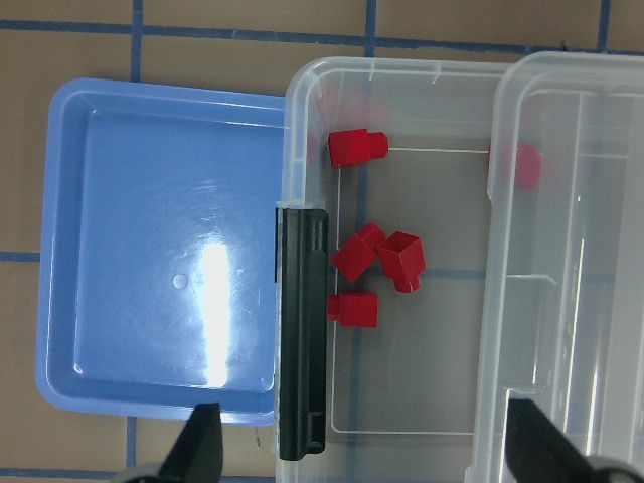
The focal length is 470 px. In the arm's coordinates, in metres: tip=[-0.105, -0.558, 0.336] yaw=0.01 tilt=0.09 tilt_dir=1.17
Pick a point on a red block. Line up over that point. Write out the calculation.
Red block: at (354, 309)
Going straight down, the gripper lands at: (328, 288)
Gap right in the picture ≈ 0.025 m
Gap up in the picture ≈ -0.017 m
Picture right, in the arm's axes = (cos(yaw), sin(yaw)) = (cos(0.01), sin(0.01)) = (1.000, 0.010)
Picture up, in the arm's axes = (-sin(yaw), cos(yaw)) = (-0.010, 1.000)
Move = gap right * picture right + gap up * picture up = 0.025 * (1.000, 0.010) + (-0.017) * (-0.010, 1.000) = (0.025, -0.017) m
Goal = tip + move = (-0.105, -0.558) + (0.025, -0.017) = (-0.080, -0.575) m
Distance to move = sqrt(0.025^2 + (-0.017)^2) = 0.030 m
Lined up before the move (within 0.02 m)? 0.030 >= 0.02, so no
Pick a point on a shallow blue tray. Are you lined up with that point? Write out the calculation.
Shallow blue tray: at (157, 307)
Going straight down, the gripper lands at: (328, 288)
Gap right in the picture ≈ -0.181 m
Gap up in the picture ≈ -0.017 m
Picture right, in the arm's axes = (cos(yaw), sin(yaw)) = (cos(0.01), sin(0.01)) = (1.000, 0.010)
Picture up, in the arm's axes = (-sin(yaw), cos(yaw)) = (-0.010, 1.000)
Move = gap right * picture right + gap up * picture up = -0.181 * (1.000, 0.010) + (-0.017) * (-0.010, 1.000) = (-0.181, -0.019) m
Goal = tip + move = (-0.105, -0.558) + (-0.181, -0.019) = (-0.286, -0.577) m
Distance to move = sqrt((-0.181)^2 + (-0.019)^2) = 0.182 m
Lined up (within 0.02 m)? 0.182 >= 0.02, so no
